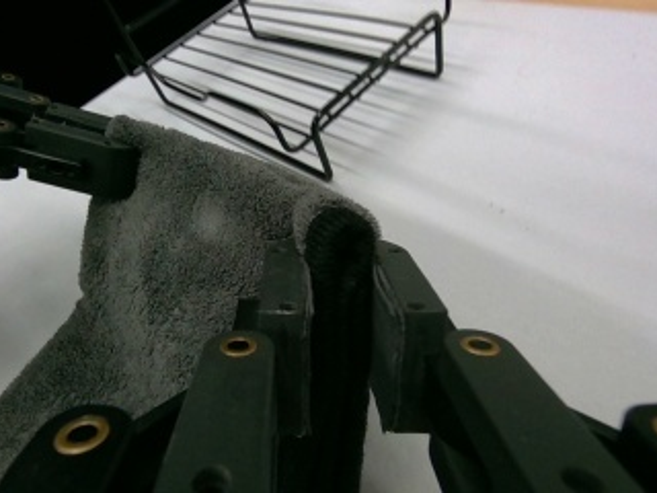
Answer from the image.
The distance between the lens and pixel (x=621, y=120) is 23.5cm.
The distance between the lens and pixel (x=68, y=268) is 26.9cm.
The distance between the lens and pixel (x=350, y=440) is 9.5cm.
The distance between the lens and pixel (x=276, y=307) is 7.5cm.
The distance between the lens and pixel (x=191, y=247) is 15.3cm.
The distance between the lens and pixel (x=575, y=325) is 17.6cm.
